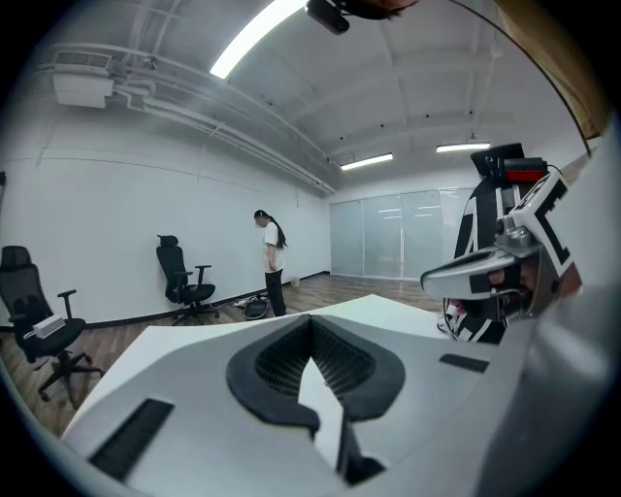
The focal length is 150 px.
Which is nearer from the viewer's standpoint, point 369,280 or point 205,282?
point 205,282

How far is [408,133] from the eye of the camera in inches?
94.59

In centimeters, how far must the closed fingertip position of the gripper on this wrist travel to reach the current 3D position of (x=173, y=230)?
242.9

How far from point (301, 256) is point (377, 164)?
139.86 inches

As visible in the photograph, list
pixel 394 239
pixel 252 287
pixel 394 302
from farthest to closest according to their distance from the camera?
pixel 394 239, pixel 252 287, pixel 394 302

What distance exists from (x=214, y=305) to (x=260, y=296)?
802 millimetres

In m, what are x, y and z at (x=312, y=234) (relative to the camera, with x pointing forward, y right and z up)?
(4.403, 0.096, 0.368)

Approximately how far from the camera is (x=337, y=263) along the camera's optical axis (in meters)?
4.849

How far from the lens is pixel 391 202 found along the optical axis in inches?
145.03

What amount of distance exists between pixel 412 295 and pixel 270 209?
351.9 cm

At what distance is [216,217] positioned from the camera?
2.153m

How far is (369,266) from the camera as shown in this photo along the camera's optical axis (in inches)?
164.56

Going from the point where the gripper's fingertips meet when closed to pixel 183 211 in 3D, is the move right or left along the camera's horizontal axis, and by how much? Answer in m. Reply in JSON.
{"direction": "left", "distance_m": 1.828}

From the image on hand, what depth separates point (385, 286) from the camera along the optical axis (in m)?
3.279

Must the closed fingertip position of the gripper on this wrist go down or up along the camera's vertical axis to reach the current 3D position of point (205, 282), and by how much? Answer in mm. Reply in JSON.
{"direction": "down", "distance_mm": 525}

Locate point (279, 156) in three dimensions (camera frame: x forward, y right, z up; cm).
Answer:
(256.9, -58.1, 175.6)

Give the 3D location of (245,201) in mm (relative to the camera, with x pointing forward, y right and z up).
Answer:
(2593, -1212, 860)

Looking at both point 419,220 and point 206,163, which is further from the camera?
point 419,220

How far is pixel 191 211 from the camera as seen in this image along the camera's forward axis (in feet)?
5.920

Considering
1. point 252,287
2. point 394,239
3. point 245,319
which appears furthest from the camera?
point 394,239

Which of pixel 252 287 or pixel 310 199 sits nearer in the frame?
pixel 252 287

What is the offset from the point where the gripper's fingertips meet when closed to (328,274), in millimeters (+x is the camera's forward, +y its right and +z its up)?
(4747, 623, -882)

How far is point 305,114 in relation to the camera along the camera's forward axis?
230.0 cm

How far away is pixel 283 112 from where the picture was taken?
7.674 feet

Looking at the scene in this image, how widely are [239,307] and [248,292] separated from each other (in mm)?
451

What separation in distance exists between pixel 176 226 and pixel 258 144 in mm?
1850

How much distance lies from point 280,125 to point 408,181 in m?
3.483
